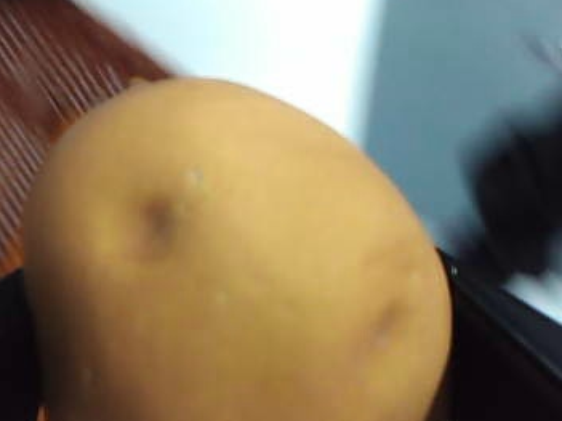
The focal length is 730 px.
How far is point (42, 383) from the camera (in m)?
0.119
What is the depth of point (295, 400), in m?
0.085
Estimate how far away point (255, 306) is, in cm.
8.5
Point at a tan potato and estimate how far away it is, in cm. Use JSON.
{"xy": [237, 285], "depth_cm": 8.5}
